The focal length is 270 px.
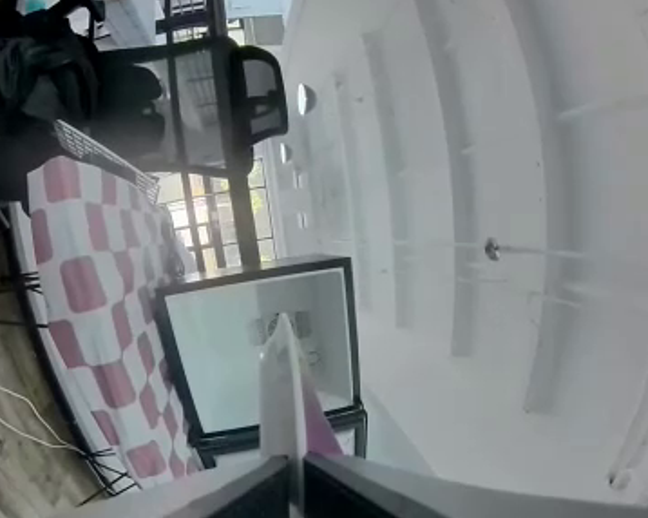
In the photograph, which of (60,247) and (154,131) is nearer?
(60,247)

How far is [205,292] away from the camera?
60.3 cm

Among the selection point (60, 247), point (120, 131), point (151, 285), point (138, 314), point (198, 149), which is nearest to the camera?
point (60, 247)

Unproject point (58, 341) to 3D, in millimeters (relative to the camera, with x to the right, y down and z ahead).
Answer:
(-449, 116, 322)

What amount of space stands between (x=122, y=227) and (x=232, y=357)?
53.6 centimetres

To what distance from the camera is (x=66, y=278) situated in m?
0.33

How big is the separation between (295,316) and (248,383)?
28.9cm

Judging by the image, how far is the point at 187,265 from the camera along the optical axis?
85.6 centimetres

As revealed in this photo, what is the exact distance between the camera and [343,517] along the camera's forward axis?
0.06 metres

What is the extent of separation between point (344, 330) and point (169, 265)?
576 millimetres

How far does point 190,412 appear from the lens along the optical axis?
23.40 inches

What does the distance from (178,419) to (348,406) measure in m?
0.48

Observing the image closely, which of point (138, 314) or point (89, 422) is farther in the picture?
point (89, 422)

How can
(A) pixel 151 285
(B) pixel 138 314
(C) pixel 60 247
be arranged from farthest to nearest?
(A) pixel 151 285
(B) pixel 138 314
(C) pixel 60 247

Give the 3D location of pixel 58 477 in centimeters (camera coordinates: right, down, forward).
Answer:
(-114.4, 88.5, 59.5)

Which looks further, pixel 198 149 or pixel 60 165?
pixel 198 149

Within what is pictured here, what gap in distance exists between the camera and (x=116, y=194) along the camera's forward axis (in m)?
0.51

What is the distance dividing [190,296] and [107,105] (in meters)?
0.71

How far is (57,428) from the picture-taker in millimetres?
714

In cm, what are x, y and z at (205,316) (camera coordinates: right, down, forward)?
(-37.4, 17.2, 79.9)

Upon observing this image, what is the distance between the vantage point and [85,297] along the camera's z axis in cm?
34.4

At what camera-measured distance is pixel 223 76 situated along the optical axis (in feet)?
2.97

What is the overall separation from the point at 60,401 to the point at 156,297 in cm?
98.2
